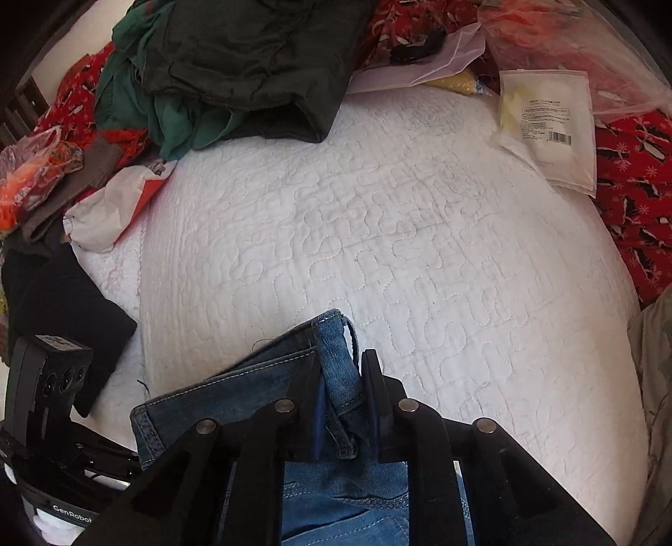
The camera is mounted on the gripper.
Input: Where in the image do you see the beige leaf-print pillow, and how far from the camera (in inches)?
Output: I can't see the beige leaf-print pillow here.
Input: Camera-to-white quilt at (378, 235) range (inches)?
Output: 8.4 in.
Input: What's the range from the camera to point (451, 300) (inches)?
Output: 7.4 in.
